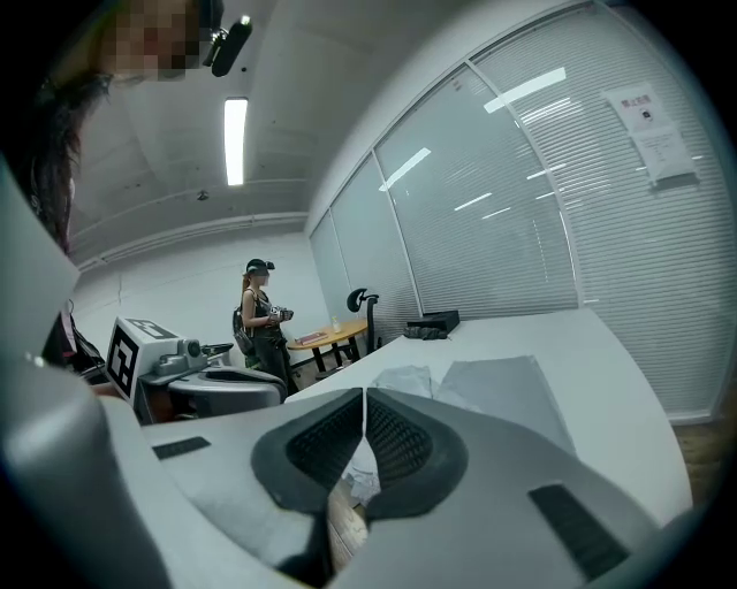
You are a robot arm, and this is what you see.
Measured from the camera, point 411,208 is 121 centimeters away.
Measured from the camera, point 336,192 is 189 centimeters away.
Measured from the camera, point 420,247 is 125 centimeters away.
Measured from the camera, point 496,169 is 69 centimeters away.
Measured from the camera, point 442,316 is 91 centimeters away.
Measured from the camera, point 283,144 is 184 centimeters away.
